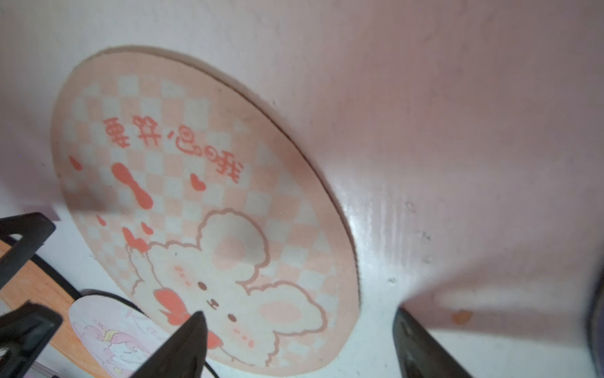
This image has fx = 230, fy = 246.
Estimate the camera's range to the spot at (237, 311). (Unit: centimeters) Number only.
13.7
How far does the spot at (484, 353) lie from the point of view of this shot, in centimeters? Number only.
9.0
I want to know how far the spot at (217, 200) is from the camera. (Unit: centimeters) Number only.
10.6
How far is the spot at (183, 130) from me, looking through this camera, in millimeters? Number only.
96
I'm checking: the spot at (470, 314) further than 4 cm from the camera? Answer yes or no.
Yes
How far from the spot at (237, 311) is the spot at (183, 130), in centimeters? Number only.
10.0
